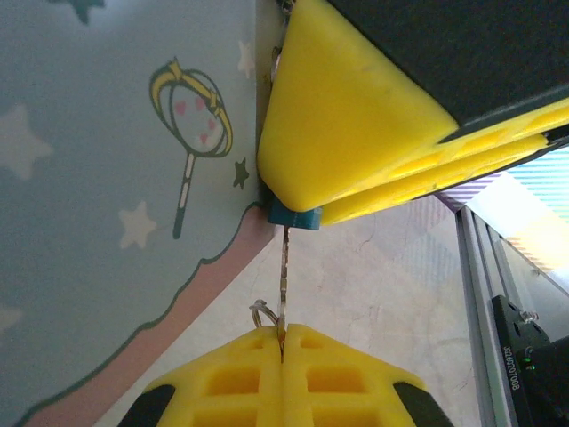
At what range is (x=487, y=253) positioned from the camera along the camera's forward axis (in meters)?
0.465

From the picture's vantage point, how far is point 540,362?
279mm

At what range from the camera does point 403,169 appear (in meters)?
0.067

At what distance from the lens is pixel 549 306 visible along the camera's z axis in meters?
0.454

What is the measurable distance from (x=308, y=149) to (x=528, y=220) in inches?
23.83

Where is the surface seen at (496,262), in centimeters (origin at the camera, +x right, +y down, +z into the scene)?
(28.9, 6.4, 46.0)

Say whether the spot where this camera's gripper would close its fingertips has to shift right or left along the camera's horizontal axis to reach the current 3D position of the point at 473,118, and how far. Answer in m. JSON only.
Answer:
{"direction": "right", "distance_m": 0.027}

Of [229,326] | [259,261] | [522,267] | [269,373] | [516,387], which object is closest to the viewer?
[269,373]

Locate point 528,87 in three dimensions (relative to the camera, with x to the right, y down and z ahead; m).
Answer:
(0.034, -0.017, 0.047)

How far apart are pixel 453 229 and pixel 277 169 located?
1.454 feet

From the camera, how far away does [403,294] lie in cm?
27.7

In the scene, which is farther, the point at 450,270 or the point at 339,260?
the point at 450,270

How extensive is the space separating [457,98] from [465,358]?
280mm

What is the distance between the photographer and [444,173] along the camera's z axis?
0.288ft

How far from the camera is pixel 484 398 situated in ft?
0.818

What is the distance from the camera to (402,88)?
0.171ft

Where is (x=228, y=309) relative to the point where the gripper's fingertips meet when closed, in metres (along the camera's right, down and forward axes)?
(-0.026, 0.012, 0.082)

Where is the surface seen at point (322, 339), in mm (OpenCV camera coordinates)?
(10, 29, 82)

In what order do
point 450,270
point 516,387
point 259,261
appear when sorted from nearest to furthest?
point 259,261 → point 516,387 → point 450,270

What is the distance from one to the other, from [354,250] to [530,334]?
0.220m

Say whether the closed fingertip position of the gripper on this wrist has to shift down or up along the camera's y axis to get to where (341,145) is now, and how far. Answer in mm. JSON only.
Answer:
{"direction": "up", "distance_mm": 47}

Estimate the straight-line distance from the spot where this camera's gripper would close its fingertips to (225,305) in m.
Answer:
0.087

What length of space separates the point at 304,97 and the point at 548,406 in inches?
12.80

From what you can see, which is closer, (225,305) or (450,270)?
(225,305)

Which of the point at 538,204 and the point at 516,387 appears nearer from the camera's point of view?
the point at 516,387

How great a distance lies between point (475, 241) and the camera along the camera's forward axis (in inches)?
18.37

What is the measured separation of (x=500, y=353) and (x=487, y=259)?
174mm
